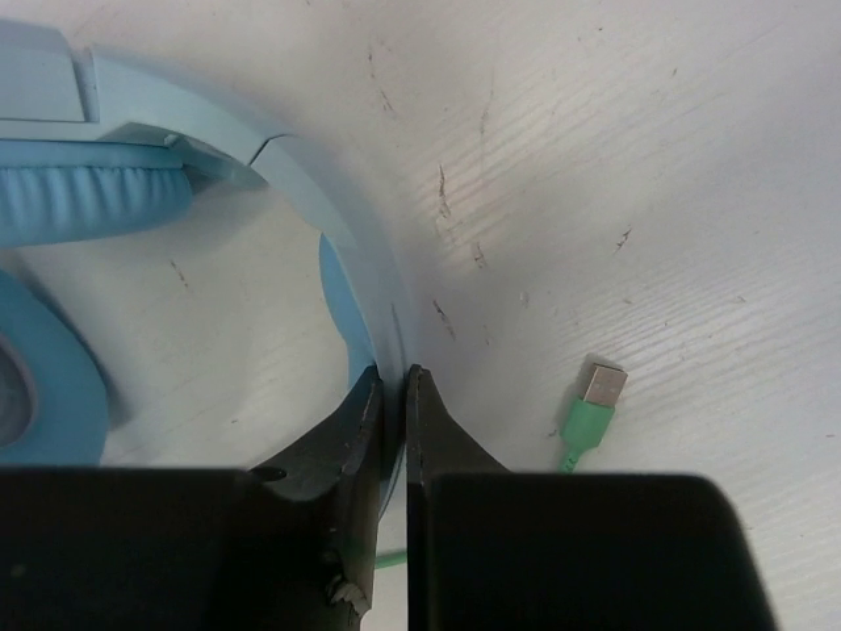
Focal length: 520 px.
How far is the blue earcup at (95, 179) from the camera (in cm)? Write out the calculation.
Real span ≈ 2.6 cm
Edges: (95, 142), (95, 237)
Span in pixels = 237 - 142 = 95 px
Distance = focal length * real span / span in pixels = 520 * 2.6 / 95 = 14.2 cm
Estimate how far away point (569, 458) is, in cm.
18.1
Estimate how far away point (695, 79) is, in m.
0.151
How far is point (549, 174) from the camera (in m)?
0.165
